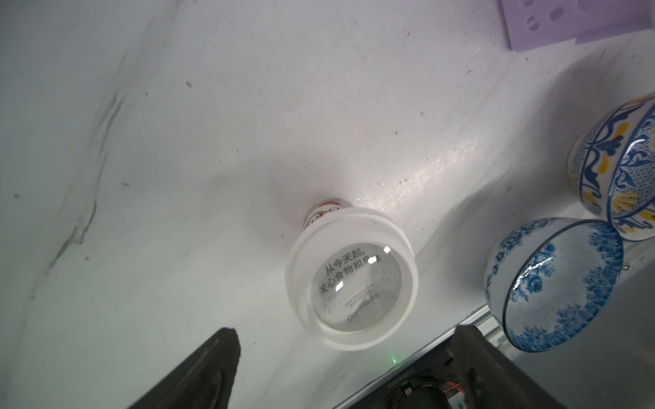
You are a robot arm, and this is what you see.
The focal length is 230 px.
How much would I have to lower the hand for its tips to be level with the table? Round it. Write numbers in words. Nine centimetres.
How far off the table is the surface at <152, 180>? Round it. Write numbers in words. Zero centimetres.
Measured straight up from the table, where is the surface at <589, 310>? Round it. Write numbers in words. Six centimetres.
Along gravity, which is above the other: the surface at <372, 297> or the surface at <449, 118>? The surface at <372, 297>.
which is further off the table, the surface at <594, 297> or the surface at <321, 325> The surface at <321, 325>.
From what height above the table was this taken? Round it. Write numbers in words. Sixteen centimetres.
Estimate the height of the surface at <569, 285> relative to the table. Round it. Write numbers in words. Four centimetres.
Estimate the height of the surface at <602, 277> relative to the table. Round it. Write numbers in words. Five centimetres.
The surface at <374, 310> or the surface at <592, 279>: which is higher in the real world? The surface at <374, 310>.
